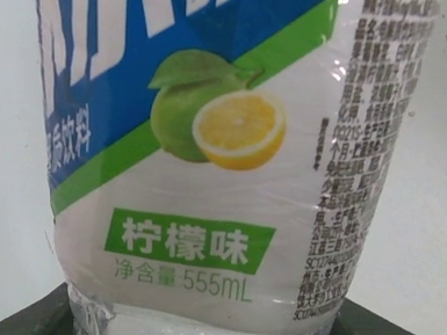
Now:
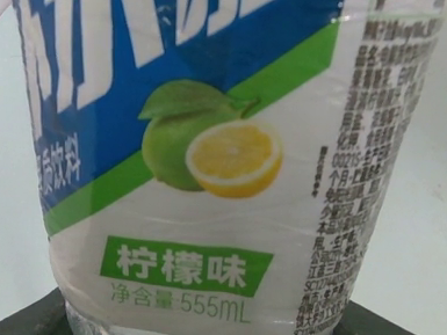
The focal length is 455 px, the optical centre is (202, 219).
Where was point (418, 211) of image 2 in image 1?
[431, 190]
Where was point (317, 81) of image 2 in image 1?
moved
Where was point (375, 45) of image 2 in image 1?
moved
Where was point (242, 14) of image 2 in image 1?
moved
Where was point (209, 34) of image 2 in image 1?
moved
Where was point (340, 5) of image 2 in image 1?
moved
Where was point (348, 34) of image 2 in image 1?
moved
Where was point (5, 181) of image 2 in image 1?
out of view
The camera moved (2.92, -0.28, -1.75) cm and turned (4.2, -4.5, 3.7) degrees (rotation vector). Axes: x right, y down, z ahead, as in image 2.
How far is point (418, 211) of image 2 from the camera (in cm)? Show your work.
Same point in image 1: (431, 190)
Lens distortion: small
Without the rotation = (431, 190) rotated by (-4.2, 4.5, -3.7) degrees = (475, 206)
Shift in x = 475 - 418 = 57 px
Pixels from centre = 475 - 202 = 273 px
Depth = (focal length · move right - pixels from centre · move ahead) / shift = (455 · 2.92 - 273 · (-1.75)) / 57 = (1328.6 - (-477.75)) / 57 = 1806.35 / 57 = 31.7 cm
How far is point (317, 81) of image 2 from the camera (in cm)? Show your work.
Same point in image 1: it moved, so can't triangulate
Depth by eye ≈ 6.1 cm
